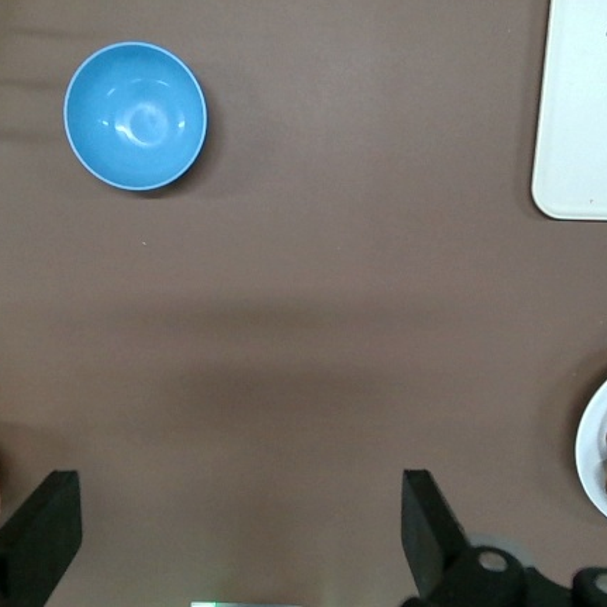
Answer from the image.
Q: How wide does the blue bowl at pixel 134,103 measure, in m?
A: 0.133 meters
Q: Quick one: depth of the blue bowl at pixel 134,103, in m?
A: 0.543 meters
